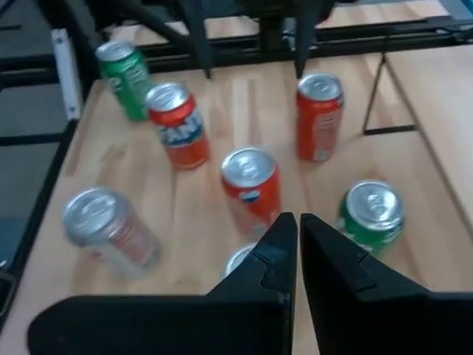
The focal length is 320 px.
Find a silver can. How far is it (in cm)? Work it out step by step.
Location: (104, 228)
Edges: (97, 256), (129, 204)
Size in the image = sqrt((129 - 97)**2 + (256 - 204)**2) = 61 px
Real size ~ 6.1 cm
Depth = focal length * real size / size in the image = 320 * 6.1 / 61 = 32.0 cm
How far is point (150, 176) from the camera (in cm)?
48.9
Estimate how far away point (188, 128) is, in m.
0.42
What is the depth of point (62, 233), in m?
0.44
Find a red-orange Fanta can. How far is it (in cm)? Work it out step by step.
Location: (249, 171)
Edges: (228, 199), (279, 185)
Size in the image = sqrt((279 - 228)**2 + (199 - 185)**2) = 53 px
Real size ~ 5.8 cm
Depth = focal length * real size / size in the image = 320 * 5.8 / 53 = 35.0 cm
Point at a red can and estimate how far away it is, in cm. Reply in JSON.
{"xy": [174, 116], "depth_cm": 40.4}
